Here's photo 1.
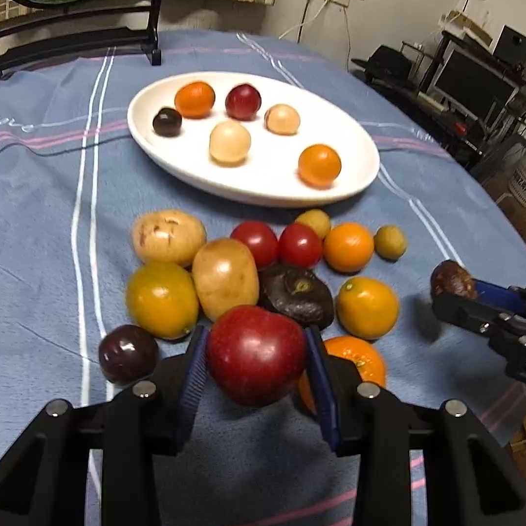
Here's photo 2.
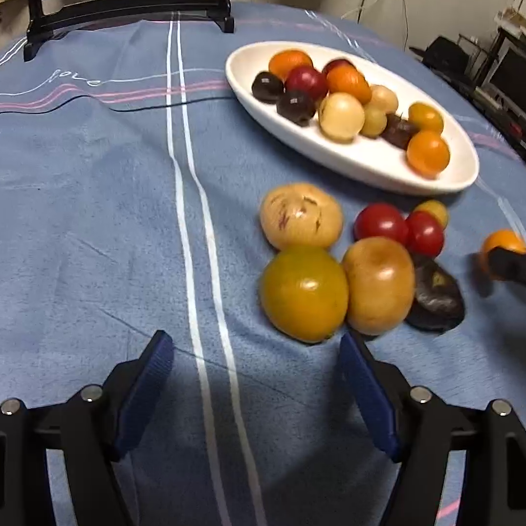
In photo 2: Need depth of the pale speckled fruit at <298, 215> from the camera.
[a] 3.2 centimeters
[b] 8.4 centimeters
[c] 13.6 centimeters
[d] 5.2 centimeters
c
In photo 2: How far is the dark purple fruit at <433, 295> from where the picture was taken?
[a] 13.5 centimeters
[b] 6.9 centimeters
a
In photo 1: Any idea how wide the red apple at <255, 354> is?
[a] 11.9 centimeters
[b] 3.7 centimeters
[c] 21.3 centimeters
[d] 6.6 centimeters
b
